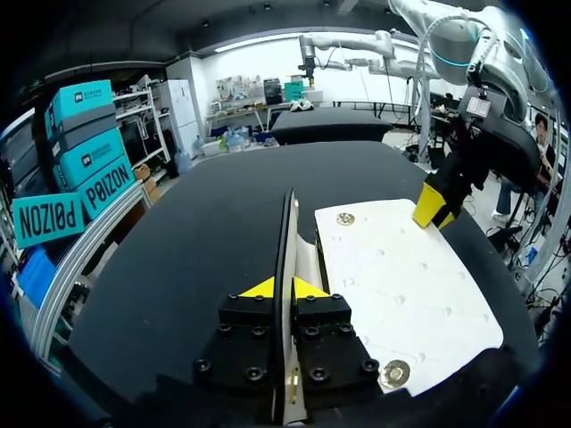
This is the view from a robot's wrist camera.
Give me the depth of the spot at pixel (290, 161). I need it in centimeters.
50.2 cm
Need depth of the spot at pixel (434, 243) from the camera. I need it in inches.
5.6 in
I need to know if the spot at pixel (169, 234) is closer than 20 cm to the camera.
No
